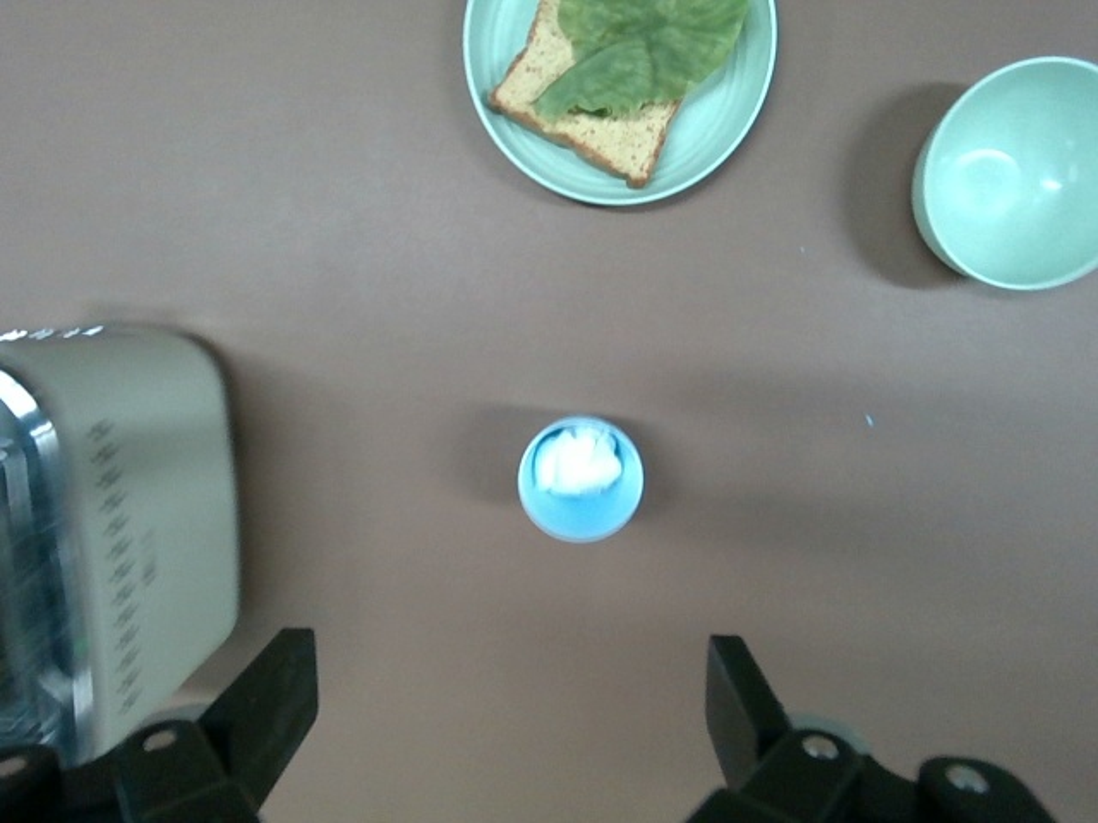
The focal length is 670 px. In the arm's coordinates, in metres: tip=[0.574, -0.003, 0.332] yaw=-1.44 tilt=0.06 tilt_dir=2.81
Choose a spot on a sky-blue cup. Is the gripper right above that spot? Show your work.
Sky-blue cup: pixel (589, 515)
Going straight down, the gripper lands at: (551, 447)
Offset right in the image ≈ 0.026 m
Offset up in the image ≈ -0.044 m
Image right, in the arm's axes = (cos(yaw), sin(yaw)) = (cos(-1.44), sin(-1.44)) = (0.130, -0.991)
Image up, in the arm's axes = (-sin(yaw), cos(yaw)) = (0.991, 0.130)
Move = offset right * image right + offset up * image up = 0.026 * (0.130, -0.991) + (-0.044) * (0.991, 0.130) = (-0.040, -0.031) m
New position = tip + move = (0.574, -0.003) + (-0.040, -0.031) = (0.534, -0.034) m
Distance to move = sqrt((-0.040)^2 + (-0.031)^2) = 0.051 m
Lined up (within 0.02 m)? 0.051 >= 0.02, so no
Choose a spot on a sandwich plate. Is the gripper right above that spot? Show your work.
Sandwich plate: pixel (717, 112)
Going straight down, the gripper lands at: (551, 447)
Offset right in the image ≈ 0.114 m
Offset up in the image ≈ 0.223 m
Image right, in the arm's axes = (cos(yaw), sin(yaw)) = (cos(-1.44), sin(-1.44)) = (0.130, -0.991)
Image up, in the arm's axes = (-sin(yaw), cos(yaw)) = (0.991, 0.130)
Move = offset right * image right + offset up * image up = 0.114 * (0.130, -0.991) + 0.223 * (0.991, 0.130) = (0.236, -0.084) m
New position = tip + move = (0.574, -0.003) + (0.236, -0.084) = (0.810, -0.087) m
Distance to move = sqrt(0.236^2 + (-0.084)^2) = 0.251 m
Lined up (within 0.02 m)? 0.251 >= 0.02, so no
